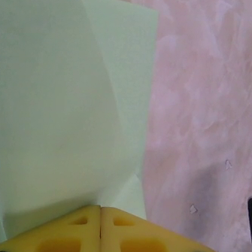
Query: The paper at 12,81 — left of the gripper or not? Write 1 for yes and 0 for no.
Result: 1
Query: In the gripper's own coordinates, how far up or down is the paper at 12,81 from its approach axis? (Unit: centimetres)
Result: 5.0 up
